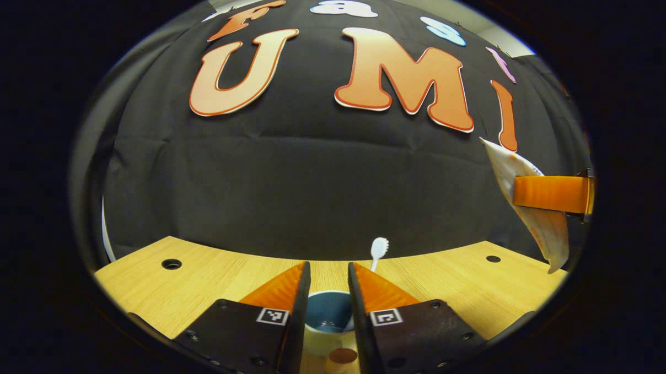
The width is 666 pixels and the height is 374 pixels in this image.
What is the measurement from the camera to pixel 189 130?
32.4 cm

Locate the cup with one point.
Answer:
(327, 316)

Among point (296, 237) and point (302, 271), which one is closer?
point (302, 271)

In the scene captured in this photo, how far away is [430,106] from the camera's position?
343 mm

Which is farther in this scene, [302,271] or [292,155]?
[292,155]

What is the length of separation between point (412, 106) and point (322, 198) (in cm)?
32.4

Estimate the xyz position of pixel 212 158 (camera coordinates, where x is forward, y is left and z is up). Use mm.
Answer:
(346, 287, 79)

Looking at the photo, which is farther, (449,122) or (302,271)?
(449,122)

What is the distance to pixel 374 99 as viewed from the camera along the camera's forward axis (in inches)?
13.32

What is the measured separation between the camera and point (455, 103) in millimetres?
341

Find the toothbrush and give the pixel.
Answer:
[377, 251]

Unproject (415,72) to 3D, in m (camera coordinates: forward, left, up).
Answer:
(0.322, -0.216, 0.330)

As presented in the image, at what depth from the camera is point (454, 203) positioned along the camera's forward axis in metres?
0.412

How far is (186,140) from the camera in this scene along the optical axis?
1.079 feet

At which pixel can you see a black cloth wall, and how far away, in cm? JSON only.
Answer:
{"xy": [305, 195], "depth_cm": 37.9}

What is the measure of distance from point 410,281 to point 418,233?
0.503 feet

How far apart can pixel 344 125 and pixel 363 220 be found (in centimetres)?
24.6

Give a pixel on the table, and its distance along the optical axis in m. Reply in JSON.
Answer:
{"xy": [205, 278], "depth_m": 0.253}

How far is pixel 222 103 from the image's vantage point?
31.7 centimetres

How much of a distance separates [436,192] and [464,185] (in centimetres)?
10.9

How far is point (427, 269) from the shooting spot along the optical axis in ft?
1.205
